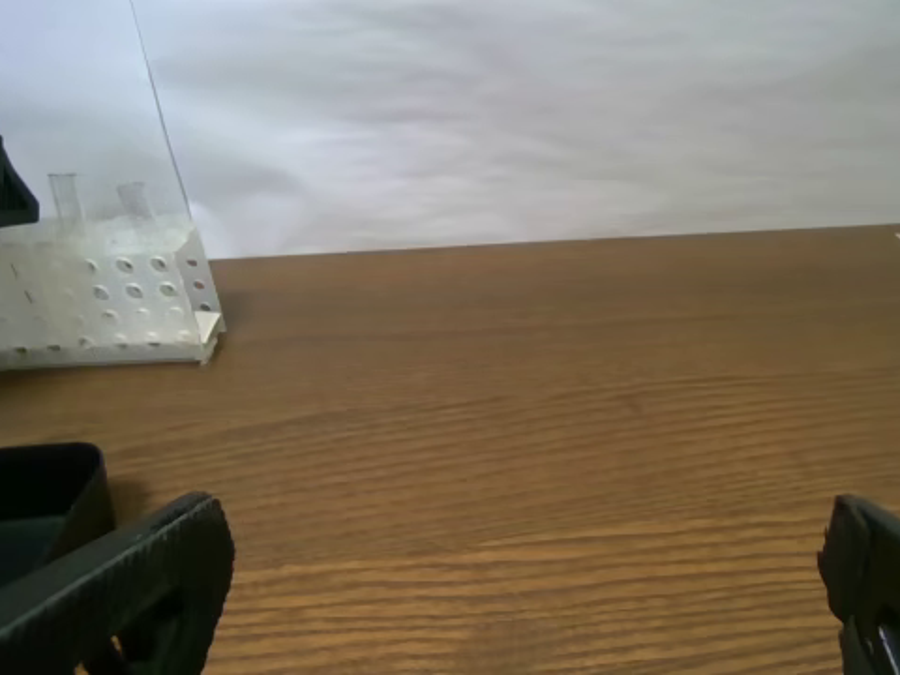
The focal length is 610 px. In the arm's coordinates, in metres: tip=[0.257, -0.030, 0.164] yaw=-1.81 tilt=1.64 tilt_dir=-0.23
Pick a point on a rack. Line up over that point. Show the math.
Rack: at (72, 299)
Spot straight below the gripper: below the image
Offset right in the image: about -0.327 m
Offset up in the image: about 0.277 m
Image right, in the arm's axes = (cos(yaw), sin(yaw)) = (cos(-1.81), sin(-1.81)) = (-0.237, -0.972)
Image up, in the arm's axes = (-sin(yaw), cos(yaw)) = (0.972, -0.237)
Move = offset right * image right + offset up * image up = -0.327 * (-0.237, -0.972) + 0.277 * (0.972, -0.237) = (0.347, 0.252) m
New position = tip + move = (0.257, -0.030) + (0.347, 0.252) = (0.604, 0.222) m
Distance to move = sqrt(0.347^2 + 0.252^2) = 0.429 m
Lined up already (within 0.02 m)? 0.429 >= 0.02, so no
